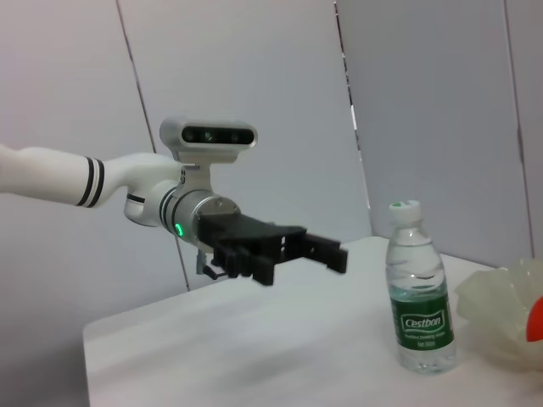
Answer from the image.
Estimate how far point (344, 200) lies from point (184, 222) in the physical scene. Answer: About 598 millimeters apart.
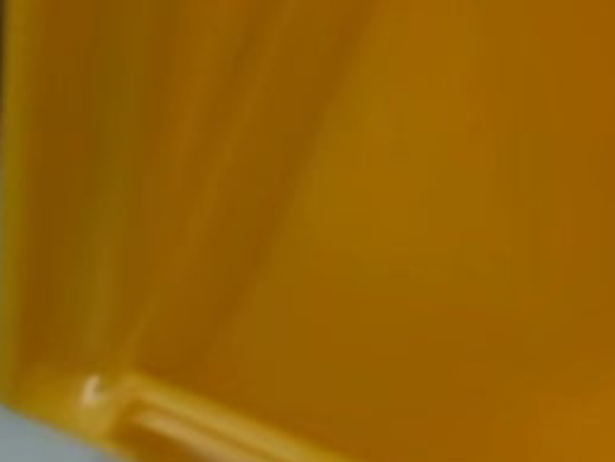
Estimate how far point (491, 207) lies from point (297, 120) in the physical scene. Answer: About 33 millimeters apart.
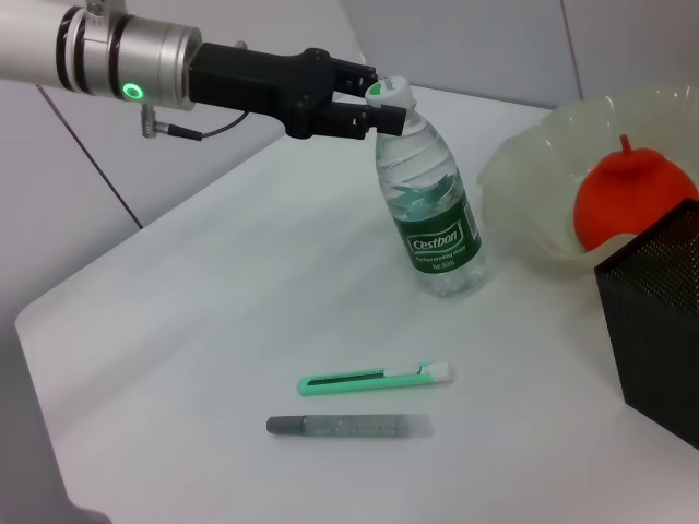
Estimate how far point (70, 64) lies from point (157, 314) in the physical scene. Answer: About 348 millimeters apart.
